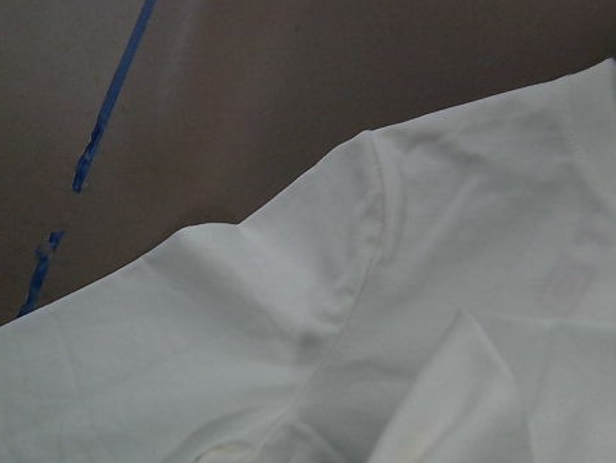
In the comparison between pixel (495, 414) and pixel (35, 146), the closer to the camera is pixel (495, 414).
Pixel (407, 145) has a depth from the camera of 35 cm.
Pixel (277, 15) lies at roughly 41 cm from the camera.
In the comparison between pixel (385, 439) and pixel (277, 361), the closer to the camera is pixel (385, 439).
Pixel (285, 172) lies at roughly 37 cm from the camera.
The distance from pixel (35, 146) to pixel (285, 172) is 19 cm.
